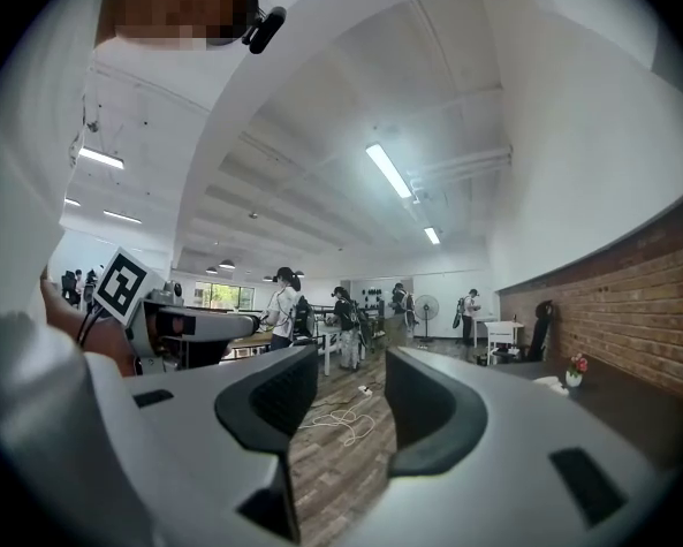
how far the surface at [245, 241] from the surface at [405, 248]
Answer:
roughly 538.8 centimeters
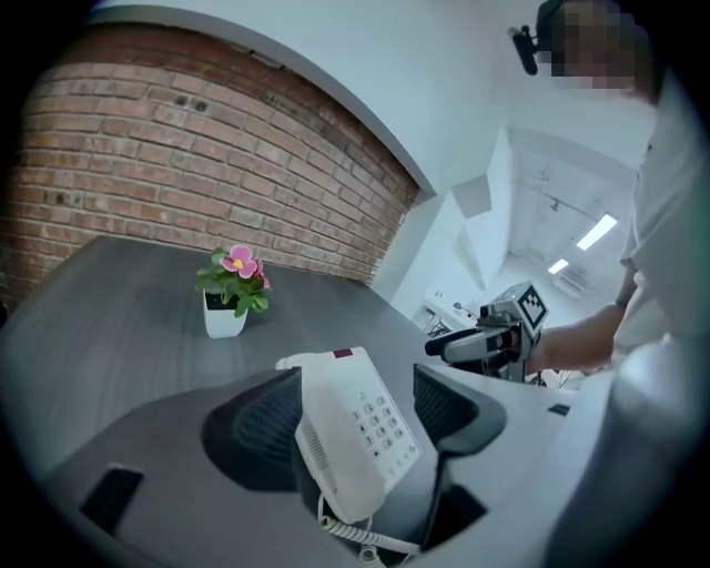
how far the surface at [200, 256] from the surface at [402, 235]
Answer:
roughly 97.1 centimeters
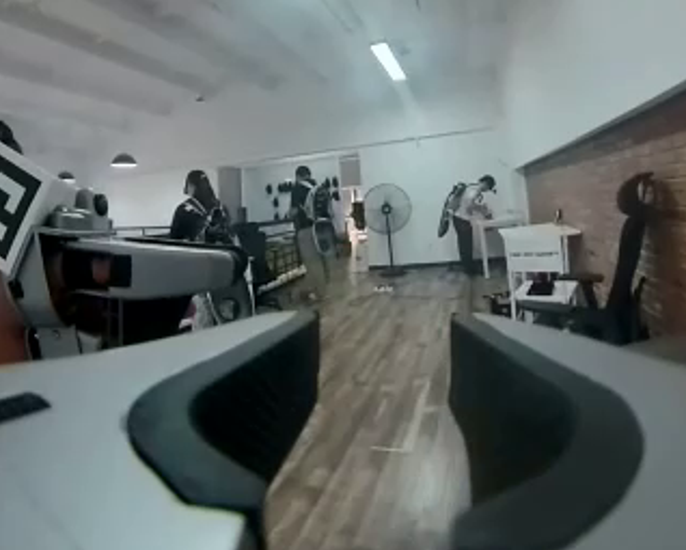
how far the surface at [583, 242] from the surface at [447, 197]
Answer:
roughly 261.1 centimeters
